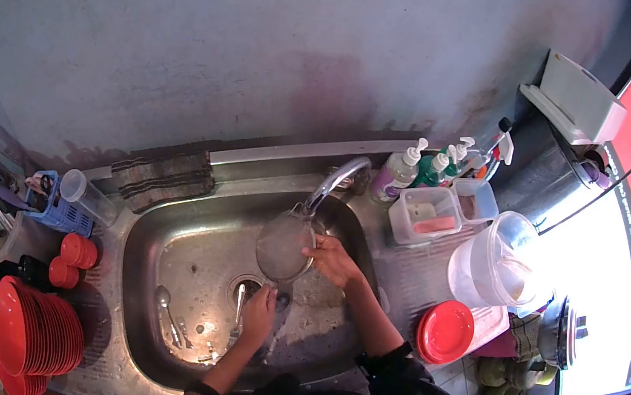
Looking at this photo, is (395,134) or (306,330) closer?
(306,330)

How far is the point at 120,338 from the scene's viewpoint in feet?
1.22

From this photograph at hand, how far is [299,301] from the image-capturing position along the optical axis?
0.63 metres

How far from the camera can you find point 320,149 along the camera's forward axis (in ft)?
1.82

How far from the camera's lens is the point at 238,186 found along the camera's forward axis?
562 mm

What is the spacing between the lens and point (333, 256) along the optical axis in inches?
16.84

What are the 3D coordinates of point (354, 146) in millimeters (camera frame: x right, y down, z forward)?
(87, -111, 563)

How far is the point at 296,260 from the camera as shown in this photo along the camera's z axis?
0.46 metres

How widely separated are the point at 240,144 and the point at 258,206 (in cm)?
16.5

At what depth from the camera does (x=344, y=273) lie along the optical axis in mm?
426

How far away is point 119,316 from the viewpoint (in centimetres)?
39.3

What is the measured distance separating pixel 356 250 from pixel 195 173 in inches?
16.12

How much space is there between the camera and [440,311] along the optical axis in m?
0.50

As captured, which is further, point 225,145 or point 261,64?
point 225,145

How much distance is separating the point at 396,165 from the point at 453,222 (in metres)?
0.18

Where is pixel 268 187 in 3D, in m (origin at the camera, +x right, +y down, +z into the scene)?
(-0.107, -0.023, 0.589)

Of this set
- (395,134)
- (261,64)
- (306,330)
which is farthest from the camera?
(395,134)

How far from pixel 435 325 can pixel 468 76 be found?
608 millimetres

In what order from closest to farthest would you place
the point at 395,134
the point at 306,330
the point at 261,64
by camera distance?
the point at 261,64 → the point at 306,330 → the point at 395,134

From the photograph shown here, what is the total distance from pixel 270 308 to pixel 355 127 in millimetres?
486

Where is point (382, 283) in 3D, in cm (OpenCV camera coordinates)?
(15.0, 18.8, 54.3)

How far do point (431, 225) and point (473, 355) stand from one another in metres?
1.12
